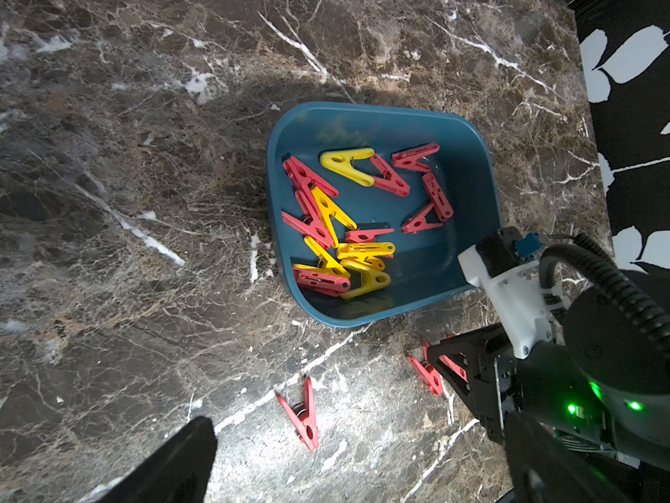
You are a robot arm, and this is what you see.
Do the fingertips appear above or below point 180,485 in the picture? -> above
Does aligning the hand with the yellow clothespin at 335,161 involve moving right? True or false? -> false
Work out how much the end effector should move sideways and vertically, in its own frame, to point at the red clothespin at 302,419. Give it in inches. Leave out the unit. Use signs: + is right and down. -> -1.8, 5.6
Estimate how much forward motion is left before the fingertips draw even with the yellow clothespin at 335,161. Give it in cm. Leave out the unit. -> 24.4
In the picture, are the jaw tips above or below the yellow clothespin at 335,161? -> below
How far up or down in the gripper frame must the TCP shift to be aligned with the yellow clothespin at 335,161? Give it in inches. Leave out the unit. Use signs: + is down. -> -1.3
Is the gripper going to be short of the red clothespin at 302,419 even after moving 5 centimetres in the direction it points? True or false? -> true
